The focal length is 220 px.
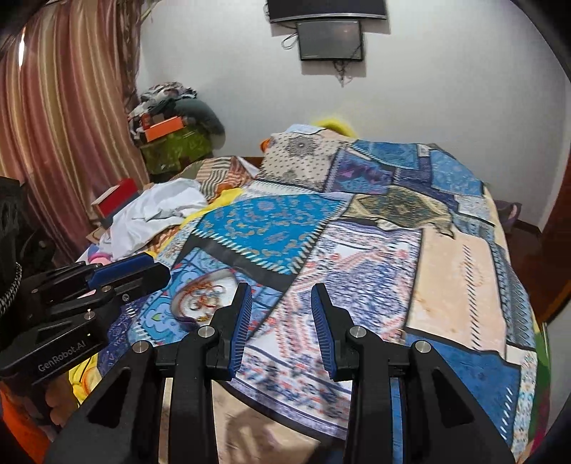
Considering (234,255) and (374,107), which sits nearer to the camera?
(234,255)

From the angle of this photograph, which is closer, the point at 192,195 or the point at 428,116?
the point at 192,195

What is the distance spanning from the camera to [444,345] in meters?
0.154

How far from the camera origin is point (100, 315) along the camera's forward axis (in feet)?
0.255

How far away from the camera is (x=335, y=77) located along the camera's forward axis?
3.550 ft

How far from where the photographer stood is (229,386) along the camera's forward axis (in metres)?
0.160

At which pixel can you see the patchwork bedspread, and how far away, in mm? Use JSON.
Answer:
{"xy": [357, 250], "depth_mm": 322}

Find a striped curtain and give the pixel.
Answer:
(53, 125)

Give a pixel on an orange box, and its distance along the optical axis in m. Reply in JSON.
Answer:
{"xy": [164, 131], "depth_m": 1.241}

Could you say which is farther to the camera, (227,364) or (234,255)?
(234,255)

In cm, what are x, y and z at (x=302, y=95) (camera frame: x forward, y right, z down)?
(124.1, 16.1, -92.7)

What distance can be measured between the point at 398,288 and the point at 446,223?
239 mm

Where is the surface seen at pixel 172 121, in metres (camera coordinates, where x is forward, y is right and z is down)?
(1.233, -0.720, -0.782)

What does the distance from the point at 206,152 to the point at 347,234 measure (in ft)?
5.331

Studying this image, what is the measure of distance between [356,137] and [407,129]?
0.361 metres

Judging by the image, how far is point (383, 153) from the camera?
0.675 metres

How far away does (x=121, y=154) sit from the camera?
133.0cm

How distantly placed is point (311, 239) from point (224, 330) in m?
0.284

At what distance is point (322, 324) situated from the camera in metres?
0.087

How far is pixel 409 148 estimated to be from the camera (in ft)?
2.211
